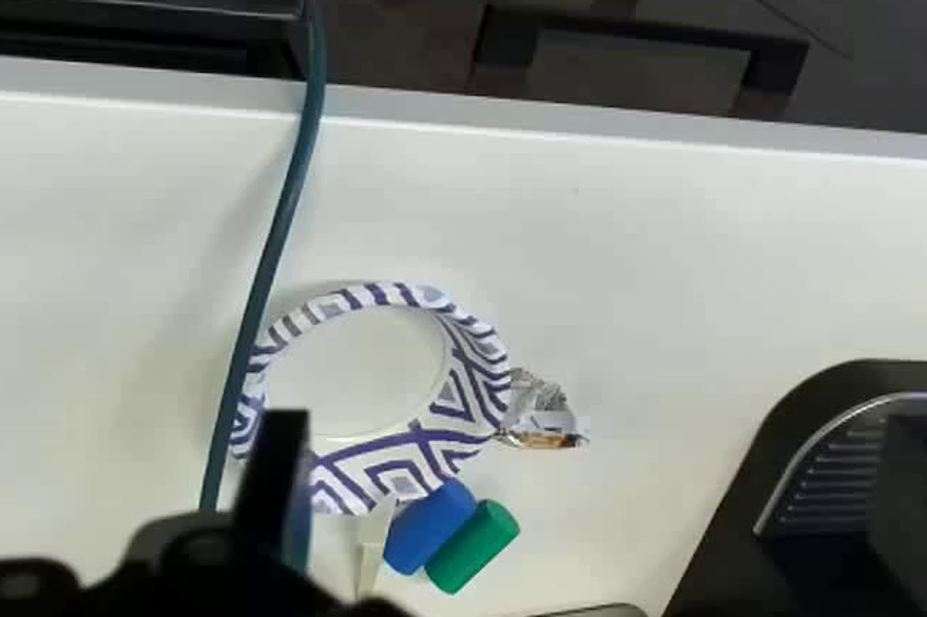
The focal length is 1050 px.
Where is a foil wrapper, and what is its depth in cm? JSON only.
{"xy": [542, 413], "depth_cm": 59.7}
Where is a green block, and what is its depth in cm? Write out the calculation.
Position in the image: (470, 546)
Edges: (433, 584), (507, 510)
Span in the image = √((507 - 433)² + (584 - 510)²) = 105 px
True span ≈ 6.8 cm
Depth = focal length × true span / span in the image = 1050 × 6.8 / 105 = 68.0 cm
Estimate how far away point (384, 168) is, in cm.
50.1
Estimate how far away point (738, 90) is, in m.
0.636
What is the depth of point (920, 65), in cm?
79.3
